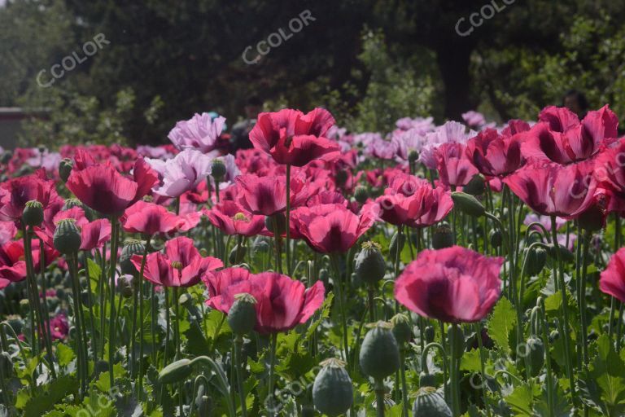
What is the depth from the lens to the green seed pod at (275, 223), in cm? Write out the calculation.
Edges: (279, 212), (279, 235)
True size parallel to the image plane ≈ 2.6 cm
Size in the image = 235 - 212 = 23 px
Focal length ≈ 2800 px
Depth = focal length * true size / size in the image = 2800 * 2.6 / 23 = 316.5 cm
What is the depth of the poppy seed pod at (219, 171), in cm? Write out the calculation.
Edges: (218, 157), (218, 182)
True size parallel to the image plane ≈ 3.1 cm
Size in the image = 182 - 157 = 25 px
Depth = focal length * true size / size in the image = 2800 * 3.1 / 25 = 347.2 cm
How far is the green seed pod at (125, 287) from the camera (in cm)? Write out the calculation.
Edges: (125, 274), (125, 297)
True size parallel to the image plane ≈ 2.8 cm
Size in the image = 297 - 274 = 23 px
Depth = focal length * true size / size in the image = 2800 * 2.8 / 23 = 340.9 cm
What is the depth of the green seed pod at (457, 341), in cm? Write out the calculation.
Edges: (455, 324), (456, 358)
True size parallel to the image plane ≈ 3.5 cm
Size in the image = sqrt((456 - 455)^2 + (358 - 324)^2) = 34 px
Depth = focal length * true size / size in the image = 2800 * 3.5 / 34 = 288.2 cm
